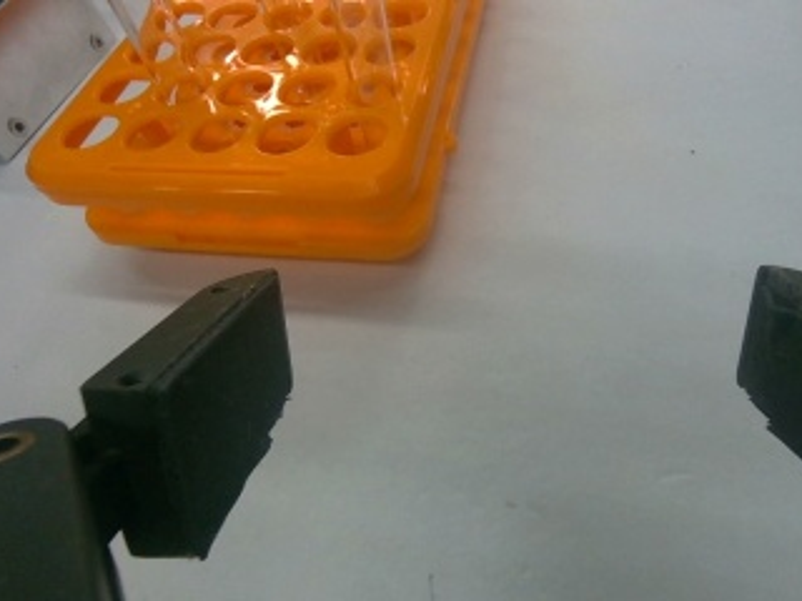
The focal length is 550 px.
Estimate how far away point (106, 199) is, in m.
0.166
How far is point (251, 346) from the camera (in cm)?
8.3
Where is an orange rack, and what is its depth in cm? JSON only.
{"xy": [264, 146], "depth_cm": 16.5}
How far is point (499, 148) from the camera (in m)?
0.227
